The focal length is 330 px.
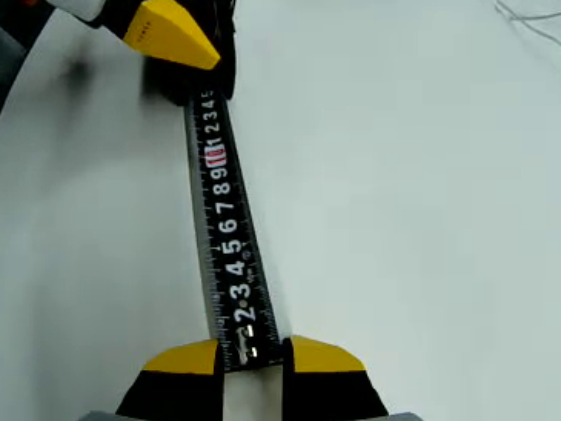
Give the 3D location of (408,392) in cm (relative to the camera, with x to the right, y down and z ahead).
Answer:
(5.6, 8.0, 11.8)

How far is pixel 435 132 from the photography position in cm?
17.8

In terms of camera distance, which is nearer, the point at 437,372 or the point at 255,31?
the point at 437,372

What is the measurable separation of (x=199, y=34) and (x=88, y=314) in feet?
0.50

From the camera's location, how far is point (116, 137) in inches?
6.89

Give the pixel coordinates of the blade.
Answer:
[223, 232]

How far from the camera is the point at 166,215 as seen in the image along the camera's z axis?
0.15 m

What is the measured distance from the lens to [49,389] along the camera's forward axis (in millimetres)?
110

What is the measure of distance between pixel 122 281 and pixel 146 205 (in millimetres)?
42

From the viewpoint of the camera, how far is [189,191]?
0.529ft

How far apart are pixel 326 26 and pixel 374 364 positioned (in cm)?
23.1

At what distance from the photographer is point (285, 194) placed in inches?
6.24

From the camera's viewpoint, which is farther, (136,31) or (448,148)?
(448,148)

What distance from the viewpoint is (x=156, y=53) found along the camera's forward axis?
14.8 centimetres

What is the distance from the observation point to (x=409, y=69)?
0.20 m

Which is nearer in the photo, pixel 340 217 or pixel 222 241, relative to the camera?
pixel 222 241

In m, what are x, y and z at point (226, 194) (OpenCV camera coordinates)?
(-0.024, -0.007, 0.142)

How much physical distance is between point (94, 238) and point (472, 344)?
0.19 metres
